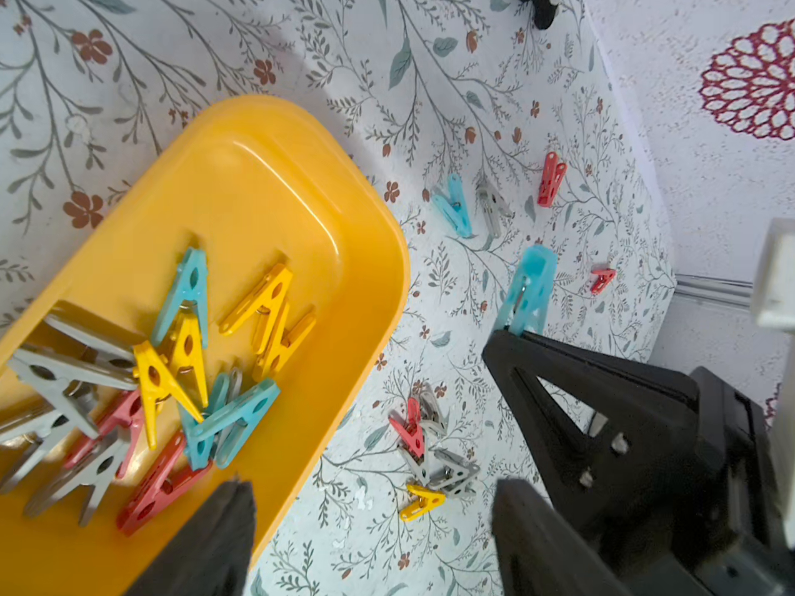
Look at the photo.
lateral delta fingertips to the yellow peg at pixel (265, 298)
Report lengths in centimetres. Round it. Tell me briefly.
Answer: Approximately 7 cm left.
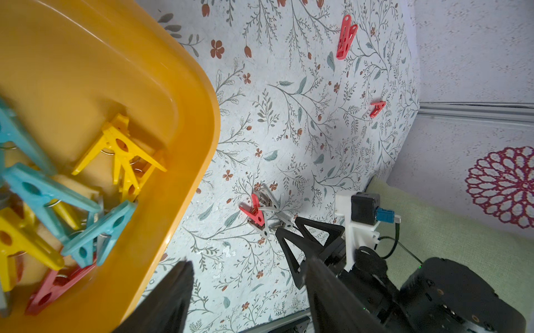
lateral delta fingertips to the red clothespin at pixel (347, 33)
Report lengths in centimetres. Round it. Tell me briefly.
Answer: Approximately 15 cm right.
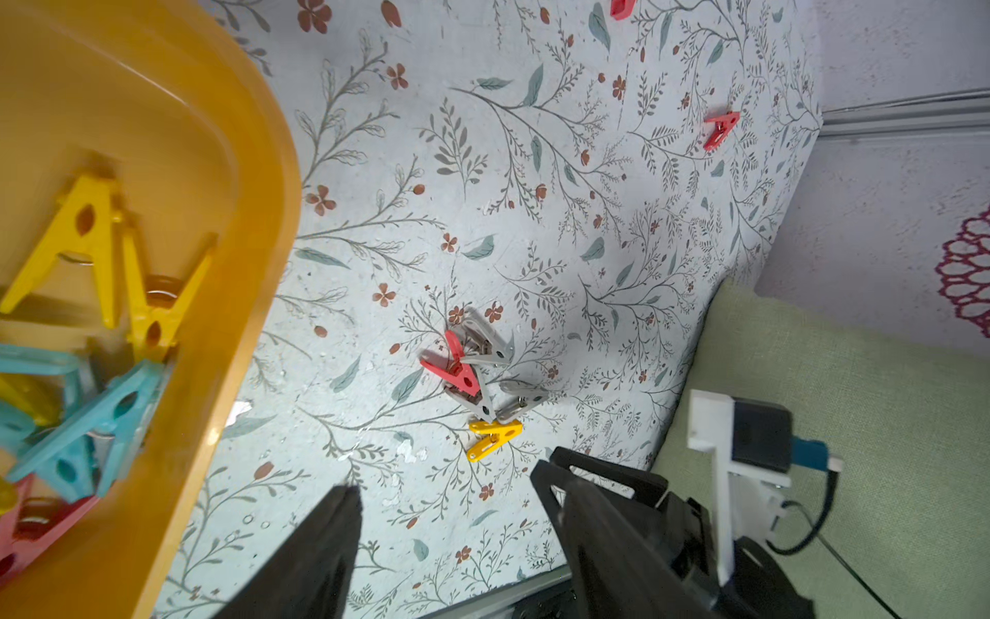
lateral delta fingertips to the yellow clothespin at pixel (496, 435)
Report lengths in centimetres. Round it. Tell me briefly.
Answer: Approximately 2 cm right.
